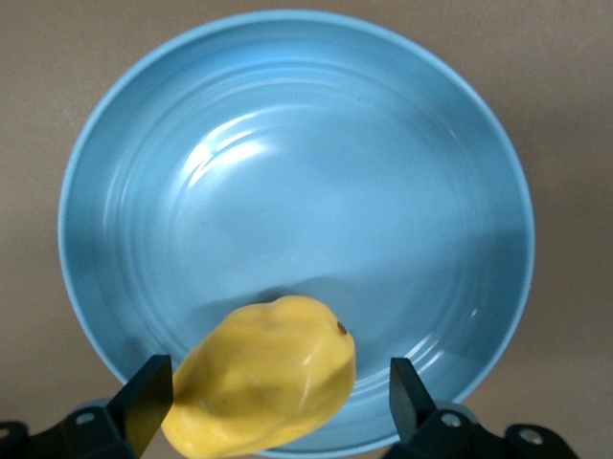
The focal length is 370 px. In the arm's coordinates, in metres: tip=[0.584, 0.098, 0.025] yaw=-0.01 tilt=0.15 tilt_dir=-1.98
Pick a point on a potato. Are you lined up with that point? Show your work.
Potato: pixel (263, 375)
Spot straight below the gripper: (284, 365)
Offset right in the picture ≈ -0.004 m
Offset up in the picture ≈ 0.015 m, ignoring height (the point only appears below the landing spot because of the viewpoint)
Picture right, in the arm's axes = (cos(yaw), sin(yaw)) = (cos(-0.01), sin(-0.01)) = (1.000, -0.010)
Picture up, in the arm's axes = (-sin(yaw), cos(yaw)) = (0.010, 1.000)
Move = offset right × picture right + offset up × picture up = -0.004 × (1.000, -0.010) + 0.015 × (0.010, 1.000) = (-0.004, 0.015) m
Target = tip + move = (0.584, 0.098) + (-0.004, 0.015) = (0.580, 0.113) m
Length of the move = √((-0.004)² + 0.015²) = 0.016 m
Lined up (within 0.02 m)? 0.016 < 0.02, so yes
